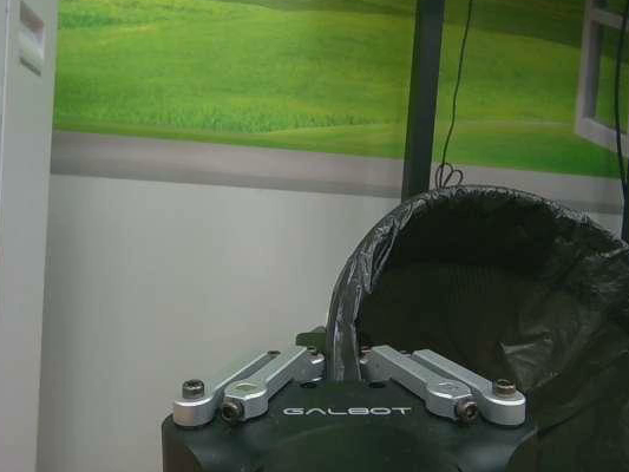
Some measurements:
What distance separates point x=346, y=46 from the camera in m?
approximately 0.987 m
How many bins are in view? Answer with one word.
One
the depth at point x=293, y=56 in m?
approximately 0.970 m
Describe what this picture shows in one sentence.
A black and silver robot gripper is at the rim of a bin lined with a dark plastic bag, in front of a white wall with a picture of a green grassy field.
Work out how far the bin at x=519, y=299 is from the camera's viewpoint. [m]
approximately 0.291 m
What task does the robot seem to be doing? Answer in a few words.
Gripping a bin's rim
